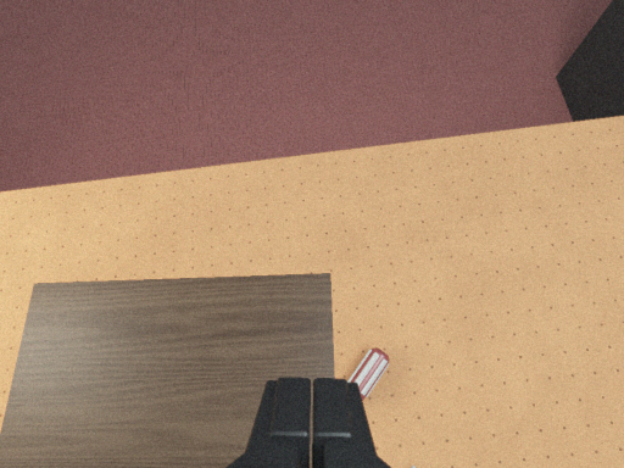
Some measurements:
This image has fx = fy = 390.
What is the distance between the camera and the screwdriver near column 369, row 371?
0.344 m

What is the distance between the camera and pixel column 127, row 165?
1.354 m

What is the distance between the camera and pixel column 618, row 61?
1.093 m

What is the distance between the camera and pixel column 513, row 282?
0.383 m

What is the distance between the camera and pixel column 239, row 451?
0.346 m

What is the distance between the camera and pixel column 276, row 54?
1.483 m

